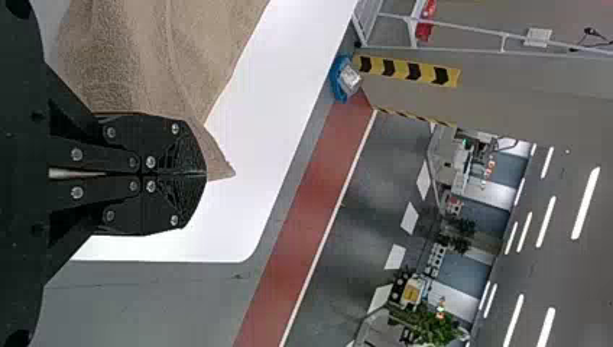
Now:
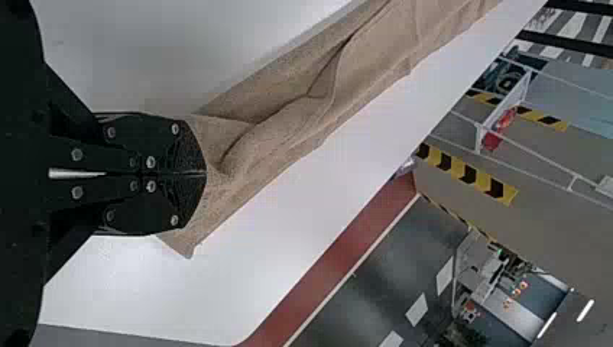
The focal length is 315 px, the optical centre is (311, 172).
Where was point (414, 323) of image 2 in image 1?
[410, 231]
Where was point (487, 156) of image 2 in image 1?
[425, 47]
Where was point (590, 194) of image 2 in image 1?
[522, 49]
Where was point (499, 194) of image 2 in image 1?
[445, 79]
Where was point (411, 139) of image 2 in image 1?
[336, 16]
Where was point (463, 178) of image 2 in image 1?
[409, 77]
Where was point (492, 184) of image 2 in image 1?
[436, 72]
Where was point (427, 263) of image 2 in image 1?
[404, 174]
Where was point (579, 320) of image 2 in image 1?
[542, 176]
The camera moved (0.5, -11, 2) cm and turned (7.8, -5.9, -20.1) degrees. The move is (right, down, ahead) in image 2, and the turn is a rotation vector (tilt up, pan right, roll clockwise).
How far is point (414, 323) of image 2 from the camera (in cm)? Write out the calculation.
Match in image 1: (410, 231)
Lens distortion: small
Without the rotation = (410, 231) rotated by (-7.8, 5.9, 20.1) degrees = (415, 318)
Parallax in y = 318 - 323 = -5 px, too small to triangulate
Depth ≈ 723.8 cm
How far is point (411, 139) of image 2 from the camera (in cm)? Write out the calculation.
Match in image 1: (336, 16)
Lens distortion: small
Without the rotation = (336, 16) rotated by (-7.8, 5.9, 20.1) degrees = (410, 86)
Parallax in y = 86 - 139 = -53 px
Pixels from centre = 86 - 172 = -86 px
Depth = (focal length * move down - pixels from centre * move ahead) / parallax = (315 * (-11) - (-86) * 2) / (-53) = (-3465 - (-172)) / (-53) = -3293 / (-53) = 62.1 cm
